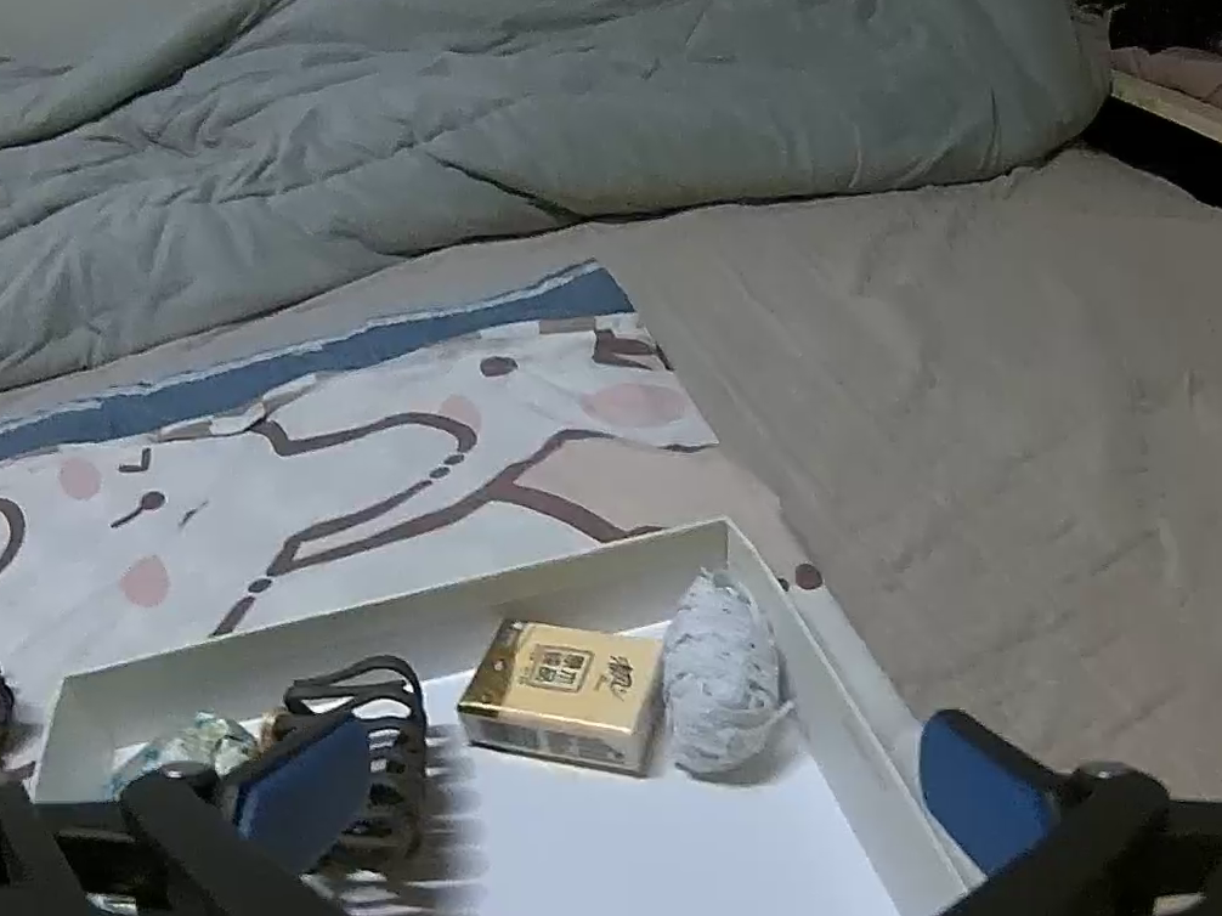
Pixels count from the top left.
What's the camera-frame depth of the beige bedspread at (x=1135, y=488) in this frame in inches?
20
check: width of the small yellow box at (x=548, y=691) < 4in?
Yes.
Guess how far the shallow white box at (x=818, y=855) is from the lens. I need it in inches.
12
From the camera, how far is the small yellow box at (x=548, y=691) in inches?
14
